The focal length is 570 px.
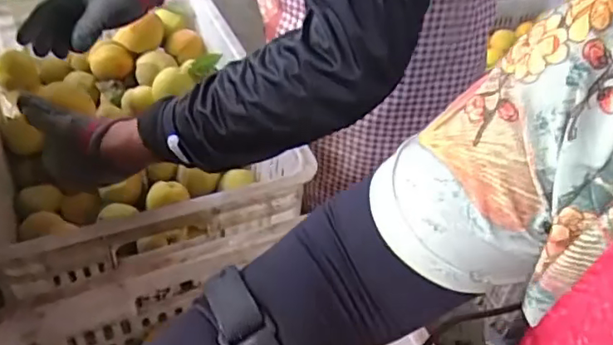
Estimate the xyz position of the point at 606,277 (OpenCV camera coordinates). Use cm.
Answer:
(11.8, 4.1, 23.8)

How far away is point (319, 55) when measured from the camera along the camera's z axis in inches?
16.53

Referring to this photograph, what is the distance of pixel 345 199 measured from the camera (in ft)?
1.061

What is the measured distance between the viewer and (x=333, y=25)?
40.7cm

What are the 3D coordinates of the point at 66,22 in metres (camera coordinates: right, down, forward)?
(-0.275, -0.172, 0.621)

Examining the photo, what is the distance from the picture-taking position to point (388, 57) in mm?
424

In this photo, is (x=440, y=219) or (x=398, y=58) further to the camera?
(x=398, y=58)

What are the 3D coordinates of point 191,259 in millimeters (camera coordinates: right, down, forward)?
(-106, 80, 520)

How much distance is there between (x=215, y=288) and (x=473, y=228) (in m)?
0.136

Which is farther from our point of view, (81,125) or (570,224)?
(81,125)

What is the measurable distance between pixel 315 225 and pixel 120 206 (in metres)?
0.464

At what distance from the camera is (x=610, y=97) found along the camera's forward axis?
228mm

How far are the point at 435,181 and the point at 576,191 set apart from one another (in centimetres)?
6.0

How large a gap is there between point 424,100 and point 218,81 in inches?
11.20

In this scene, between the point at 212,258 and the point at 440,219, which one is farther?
the point at 212,258

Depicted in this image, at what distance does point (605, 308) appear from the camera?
238 millimetres

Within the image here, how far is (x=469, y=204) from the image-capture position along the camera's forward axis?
266mm

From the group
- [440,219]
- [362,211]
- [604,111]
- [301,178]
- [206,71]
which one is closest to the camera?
[604,111]

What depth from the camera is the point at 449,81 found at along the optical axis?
2.140ft

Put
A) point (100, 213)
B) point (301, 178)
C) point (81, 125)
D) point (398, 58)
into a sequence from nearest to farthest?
point (398, 58), point (81, 125), point (301, 178), point (100, 213)

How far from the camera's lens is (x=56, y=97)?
1.941 ft

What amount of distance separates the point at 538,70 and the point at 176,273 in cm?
37.4

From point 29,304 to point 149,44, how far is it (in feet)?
1.769
